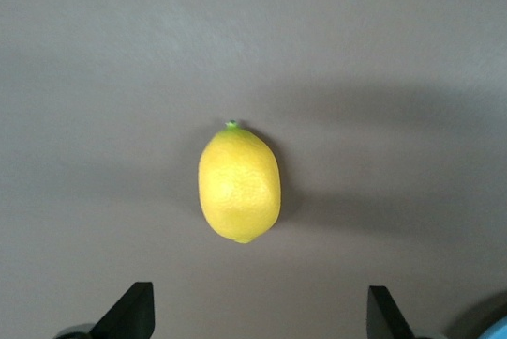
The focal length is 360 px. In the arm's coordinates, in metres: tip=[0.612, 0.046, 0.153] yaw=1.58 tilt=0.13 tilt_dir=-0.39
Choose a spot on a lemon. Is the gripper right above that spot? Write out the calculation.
Lemon: at (238, 170)
Where the gripper would land: (278, 213)
Offset right in the picture ≈ -0.027 m
Offset up in the picture ≈ 0.038 m
Picture right, in the arm's axes = (cos(yaw), sin(yaw)) = (cos(1.58), sin(1.58)) = (-0.009, 1.000)
Picture up, in the arm's axes = (-sin(yaw), cos(yaw)) = (-1.000, -0.009)
Move = offset right × picture right + offset up × picture up = -0.027 × (-0.009, 1.000) + 0.038 × (-1.000, -0.009) = (-0.038, -0.027) m
Target = tip + move = (0.612, 0.046) + (-0.038, -0.027) = (0.574, 0.019) m
Distance to move = √((-0.038)² + (-0.027)²) = 0.047 m
Lined up (within 0.02 m)? 0.047 ≥ 0.02, so no
